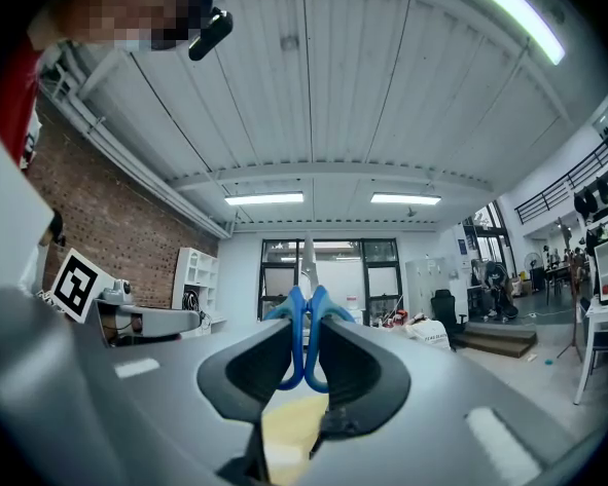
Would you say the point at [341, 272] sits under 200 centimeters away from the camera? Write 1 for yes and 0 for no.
0
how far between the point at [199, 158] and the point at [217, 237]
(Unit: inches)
Best guess: 88.8 inches.
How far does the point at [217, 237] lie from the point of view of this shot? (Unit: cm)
I'd say 355.1 centimeters.
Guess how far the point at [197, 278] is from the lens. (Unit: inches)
It's about 97.4 inches away.
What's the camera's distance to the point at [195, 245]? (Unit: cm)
Maybe 279.4 centimeters.
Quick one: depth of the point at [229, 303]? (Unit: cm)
It's 313.4 centimeters away.
